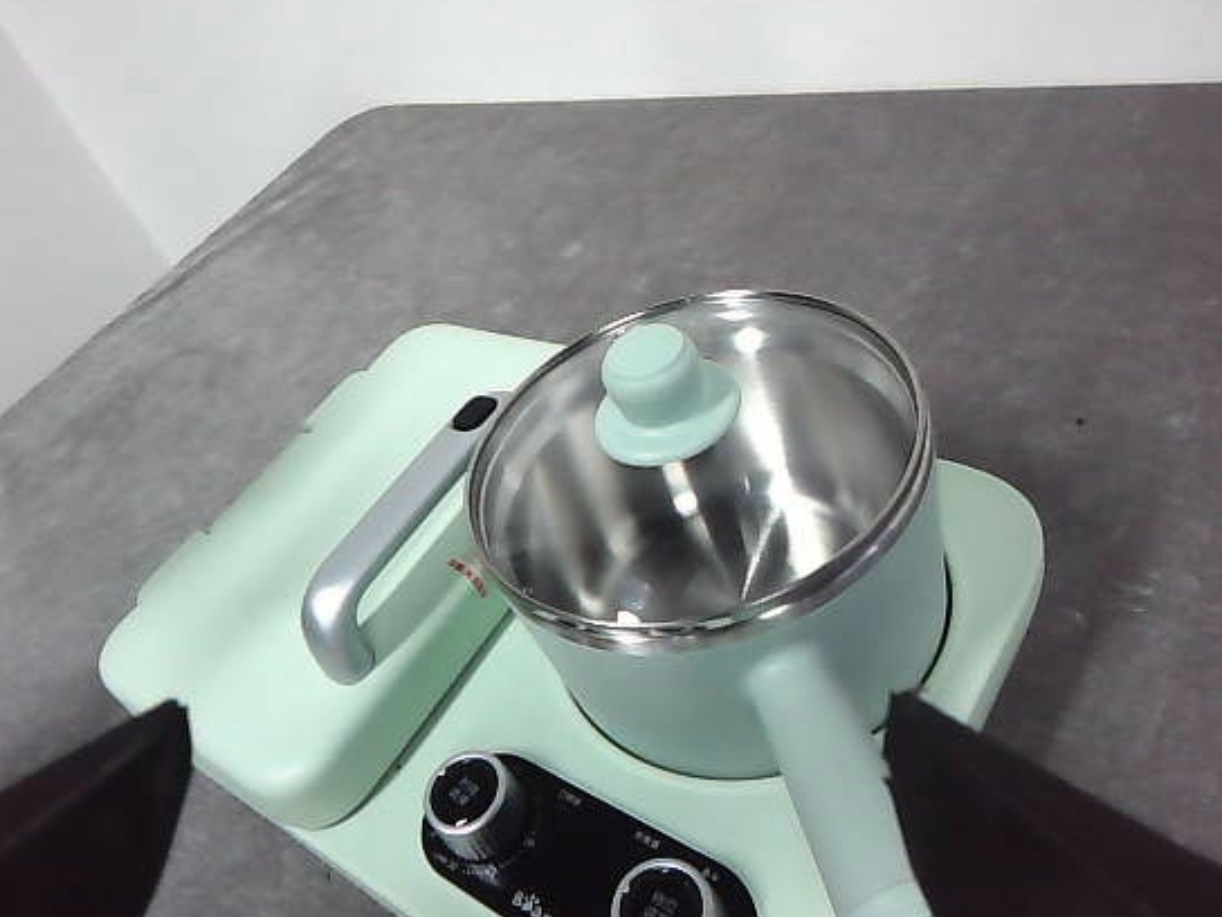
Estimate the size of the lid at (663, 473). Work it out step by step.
True size ≈ 15.6 cm
Opposite edges: (470, 519), (927, 412)
Apparent size = sqrt((927 - 470)^2 + (519 - 412)^2) = 469 px
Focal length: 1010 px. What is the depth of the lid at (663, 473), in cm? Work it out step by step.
Distance from the camera = focal length * true size / apparent size = 1010 * 15.6 / 469 = 33.6 cm
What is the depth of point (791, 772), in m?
0.28
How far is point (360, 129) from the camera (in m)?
1.07
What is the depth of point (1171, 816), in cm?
35.1
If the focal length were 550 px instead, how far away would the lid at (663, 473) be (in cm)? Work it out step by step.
Distance from the camera = focal length * true size / apparent size = 550 * 15.6 / 469 = 18.3 cm
